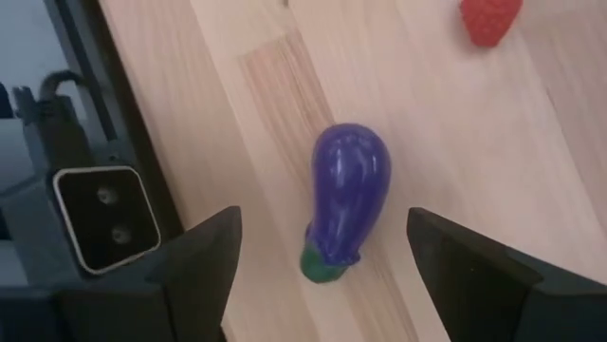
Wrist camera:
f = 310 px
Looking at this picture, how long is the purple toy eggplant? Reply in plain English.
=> I'd say 6.9 cm.
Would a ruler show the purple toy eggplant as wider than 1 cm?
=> yes
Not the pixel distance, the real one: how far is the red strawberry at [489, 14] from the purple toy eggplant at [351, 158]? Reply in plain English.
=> Looks like 8.4 cm.
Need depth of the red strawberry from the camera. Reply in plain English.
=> It's 12.9 cm away.
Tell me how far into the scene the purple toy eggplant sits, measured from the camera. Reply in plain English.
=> Around 12.8 cm.
